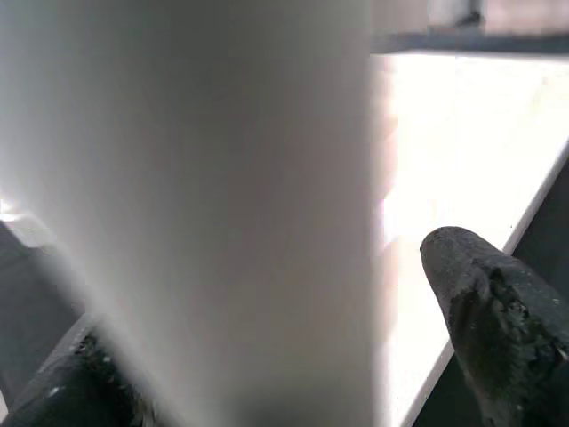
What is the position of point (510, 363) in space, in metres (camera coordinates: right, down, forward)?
(0.040, 0.027, 0.063)

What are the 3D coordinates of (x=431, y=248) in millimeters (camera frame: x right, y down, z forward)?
(42, 11, 102)

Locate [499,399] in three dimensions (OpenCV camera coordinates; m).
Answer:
(0.040, 0.036, 0.067)

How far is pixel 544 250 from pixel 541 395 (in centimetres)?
18.0

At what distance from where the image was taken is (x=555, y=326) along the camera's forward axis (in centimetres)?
5.8

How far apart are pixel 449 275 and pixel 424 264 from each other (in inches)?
0.51

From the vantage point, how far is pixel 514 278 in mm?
70

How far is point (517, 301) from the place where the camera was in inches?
2.52

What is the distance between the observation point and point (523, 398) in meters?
0.063

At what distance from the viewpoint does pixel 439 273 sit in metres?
0.087

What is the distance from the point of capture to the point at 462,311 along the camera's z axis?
0.075 meters

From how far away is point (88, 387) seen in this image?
6.4cm

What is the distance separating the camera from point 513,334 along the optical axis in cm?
6.2

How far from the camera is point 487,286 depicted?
7.1cm
